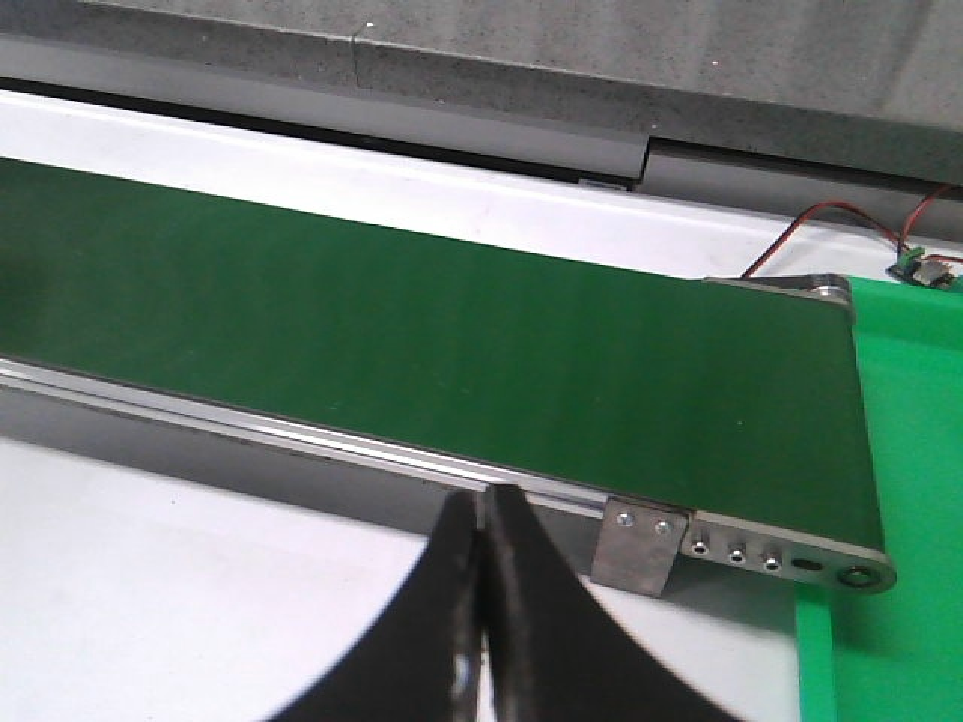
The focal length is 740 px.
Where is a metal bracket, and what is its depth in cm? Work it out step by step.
Pixel: (640, 545)
Edges: (599, 537), (675, 556)
Size in the image = sqrt((675 - 599)^2 + (556 - 537)^2) = 78 px
Physical size: about 3.3 cm
Distance = focal length * physical size / size in the image = 740 * 3.3 / 78 = 31.3 cm
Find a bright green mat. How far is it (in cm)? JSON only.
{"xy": [905, 391], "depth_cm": 44.6}
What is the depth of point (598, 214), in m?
0.566
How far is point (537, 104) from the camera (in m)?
0.542
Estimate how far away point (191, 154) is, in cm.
60.7
